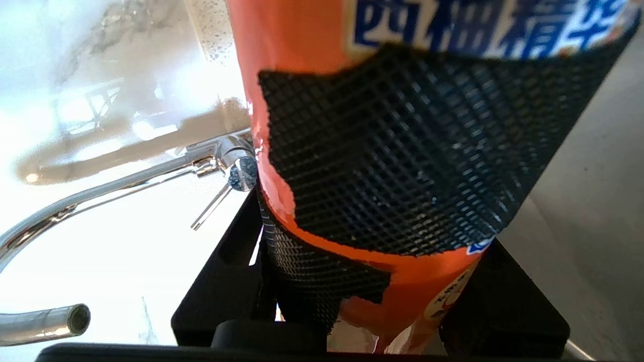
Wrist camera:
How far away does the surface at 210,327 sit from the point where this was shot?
7.2 cm

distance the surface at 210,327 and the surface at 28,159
45.6 cm

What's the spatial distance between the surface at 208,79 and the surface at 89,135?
16.2 cm

